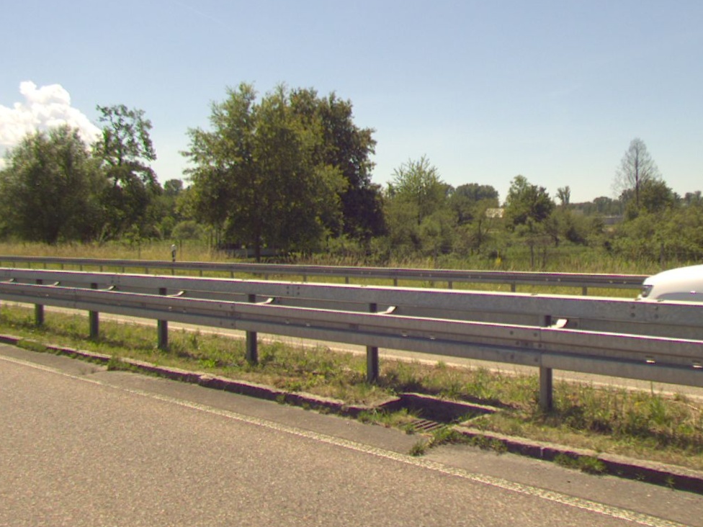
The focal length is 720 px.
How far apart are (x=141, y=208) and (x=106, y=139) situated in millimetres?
8079

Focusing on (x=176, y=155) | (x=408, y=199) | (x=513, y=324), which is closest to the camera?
(x=513, y=324)

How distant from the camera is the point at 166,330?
455 inches

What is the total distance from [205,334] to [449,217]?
5366cm

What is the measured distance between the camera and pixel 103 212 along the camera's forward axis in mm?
66337

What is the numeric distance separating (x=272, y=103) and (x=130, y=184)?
1663 inches

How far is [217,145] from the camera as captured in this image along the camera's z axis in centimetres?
4038

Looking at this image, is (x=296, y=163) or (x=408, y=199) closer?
(x=296, y=163)

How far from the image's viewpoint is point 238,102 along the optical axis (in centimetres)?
3952

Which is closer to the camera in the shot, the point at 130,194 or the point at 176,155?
the point at 176,155

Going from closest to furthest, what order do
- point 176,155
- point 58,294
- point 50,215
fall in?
point 58,294, point 176,155, point 50,215

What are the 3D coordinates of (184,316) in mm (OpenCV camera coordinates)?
(-2005, 615, 9020)

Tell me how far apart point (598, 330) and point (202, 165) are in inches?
1392

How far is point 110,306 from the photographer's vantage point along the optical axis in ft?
33.8

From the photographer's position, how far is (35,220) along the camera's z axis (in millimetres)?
63818

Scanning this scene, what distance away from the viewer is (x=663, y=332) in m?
5.41

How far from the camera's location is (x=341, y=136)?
5632 cm

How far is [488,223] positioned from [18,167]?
133 ft

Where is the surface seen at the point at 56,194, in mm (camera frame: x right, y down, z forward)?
(-25005, -5866, 64032)

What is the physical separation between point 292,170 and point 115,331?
29.9m

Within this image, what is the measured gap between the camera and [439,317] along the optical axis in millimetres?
6190

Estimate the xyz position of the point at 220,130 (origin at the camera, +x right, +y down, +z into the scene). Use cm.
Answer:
(-691, -691, 3884)

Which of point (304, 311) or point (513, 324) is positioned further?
point (304, 311)
